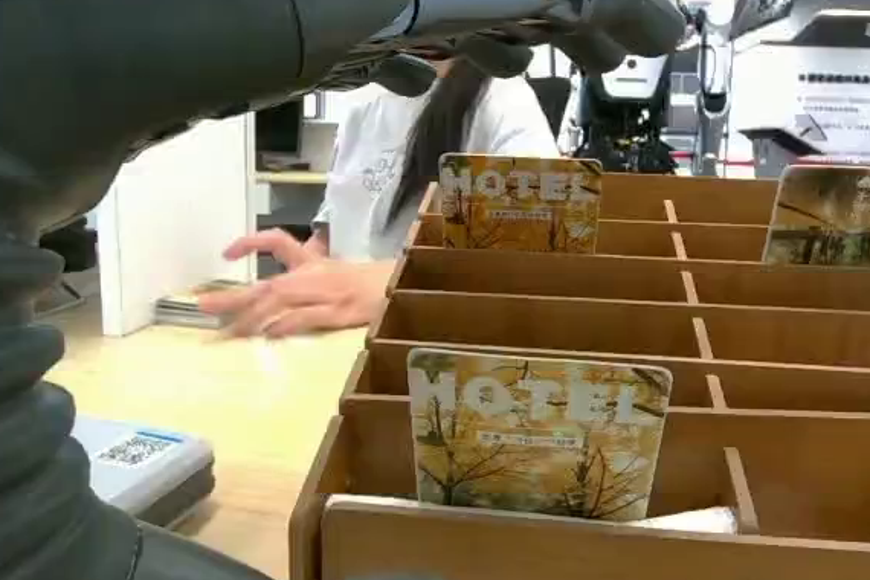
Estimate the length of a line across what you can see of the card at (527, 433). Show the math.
Real size ≈ 5.4 cm
Endpoints: (411, 424), (660, 445)
Size in the image = √((660 − 411)² + (445 − 424)²) = 250 px
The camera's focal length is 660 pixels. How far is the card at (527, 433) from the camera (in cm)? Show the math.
Distance = focal length × real size / size in the image = 660 × 5.4 / 250 = 14.3 cm
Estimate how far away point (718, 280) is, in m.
0.223
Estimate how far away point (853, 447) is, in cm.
15.5
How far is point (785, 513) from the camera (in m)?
0.159
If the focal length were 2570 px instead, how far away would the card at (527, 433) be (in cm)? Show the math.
Distance = focal length × real size / size in the image = 2570 × 5.4 / 250 = 55.5 cm
